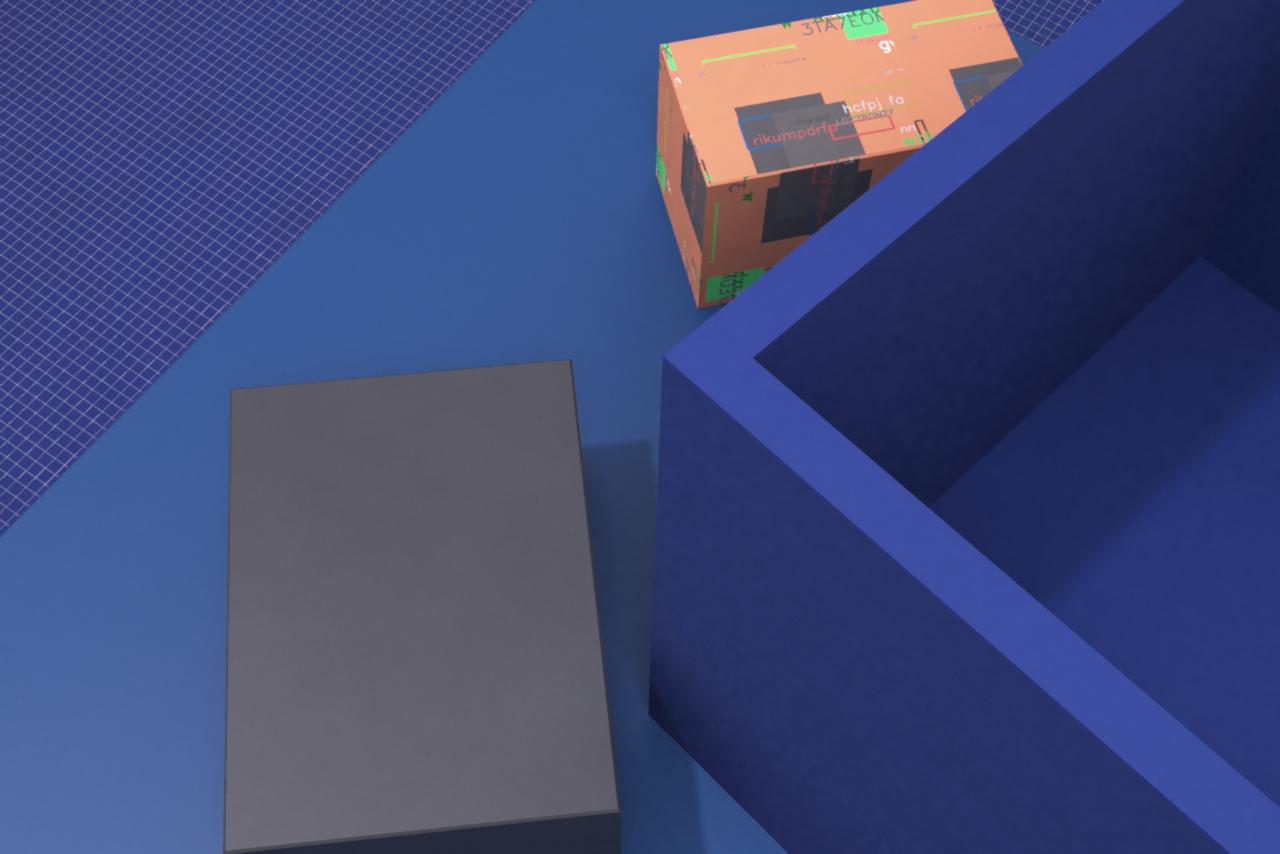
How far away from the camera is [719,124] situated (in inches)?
22.86

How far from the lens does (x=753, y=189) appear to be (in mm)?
575

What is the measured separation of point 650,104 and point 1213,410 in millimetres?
255

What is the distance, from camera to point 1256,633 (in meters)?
0.563

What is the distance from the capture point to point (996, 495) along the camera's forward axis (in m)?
0.589

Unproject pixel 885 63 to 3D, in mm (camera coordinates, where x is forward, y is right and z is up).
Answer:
(596, 89, 131)

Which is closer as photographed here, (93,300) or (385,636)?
(385,636)

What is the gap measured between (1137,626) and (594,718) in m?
0.204

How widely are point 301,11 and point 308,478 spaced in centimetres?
124.0

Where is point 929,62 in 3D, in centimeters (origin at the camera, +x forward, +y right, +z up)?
(59.6, 10.5, 13.2)

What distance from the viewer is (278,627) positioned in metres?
0.489

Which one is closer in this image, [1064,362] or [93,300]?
[1064,362]

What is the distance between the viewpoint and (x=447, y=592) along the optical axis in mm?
495

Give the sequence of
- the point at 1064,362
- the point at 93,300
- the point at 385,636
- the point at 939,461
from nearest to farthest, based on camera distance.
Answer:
the point at 385,636 → the point at 939,461 → the point at 1064,362 → the point at 93,300

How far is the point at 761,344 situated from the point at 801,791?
0.557 ft

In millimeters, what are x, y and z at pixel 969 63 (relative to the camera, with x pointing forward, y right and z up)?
(596, 119, 132)

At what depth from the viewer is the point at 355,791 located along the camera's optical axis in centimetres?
46.4

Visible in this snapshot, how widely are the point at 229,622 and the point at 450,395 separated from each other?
100 millimetres

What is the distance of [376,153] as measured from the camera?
156.1 centimetres

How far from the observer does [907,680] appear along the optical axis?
1.209ft

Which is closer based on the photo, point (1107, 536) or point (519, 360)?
point (1107, 536)

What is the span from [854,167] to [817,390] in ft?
0.630

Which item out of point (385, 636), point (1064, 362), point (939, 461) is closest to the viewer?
point (385, 636)
